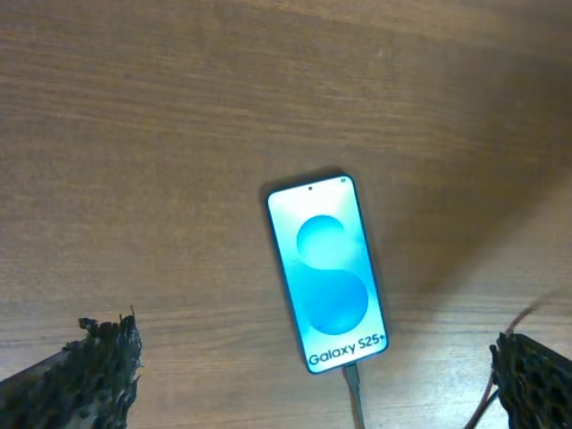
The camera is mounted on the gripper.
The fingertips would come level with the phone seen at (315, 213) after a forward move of 213 millimeters.
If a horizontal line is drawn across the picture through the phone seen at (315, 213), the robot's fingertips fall below it.
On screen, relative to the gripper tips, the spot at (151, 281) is higher.
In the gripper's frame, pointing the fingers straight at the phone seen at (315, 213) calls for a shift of 8 millimeters left and 66 millimeters down.
